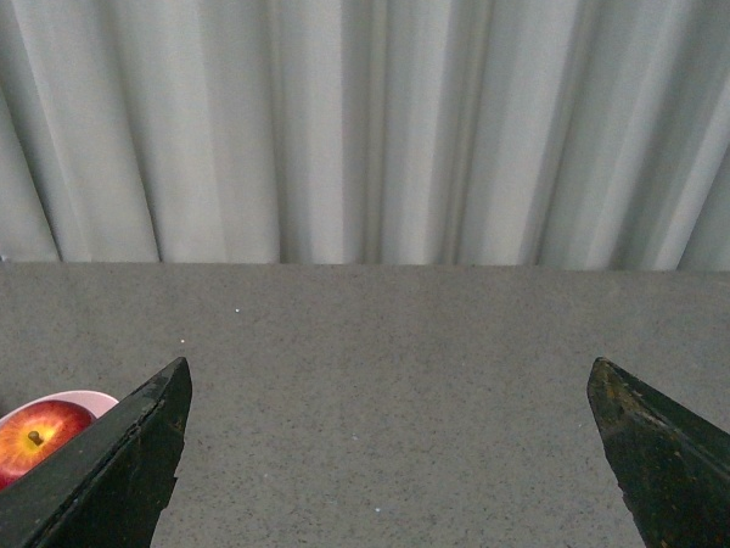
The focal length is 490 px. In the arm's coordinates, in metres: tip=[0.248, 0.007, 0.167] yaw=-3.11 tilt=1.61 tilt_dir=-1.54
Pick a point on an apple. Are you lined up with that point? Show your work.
Apple: pixel (32, 445)
Spot straight below the gripper: below the image
Offset right in the image ≈ -0.233 m
Offset up in the image ≈ 0.163 m
Image right, in the arm's axes = (cos(yaw), sin(yaw)) = (cos(-3.11), sin(-3.11)) = (-1.000, -0.032)
Image up, in the arm's axes = (-sin(yaw), cos(yaw)) = (0.032, -1.000)
Move = offset right × image right + offset up × image up = -0.233 × (-1.000, -0.032) + 0.163 × (0.032, -1.000) = (0.238, -0.156) m
New position = tip + move = (0.248, 0.007) + (0.238, -0.156) = (0.486, -0.149) m
Distance to move = √(0.238² + (-0.156)²) = 0.285 m
Lined up (within 0.02 m)? 0.285 ≥ 0.02, so no
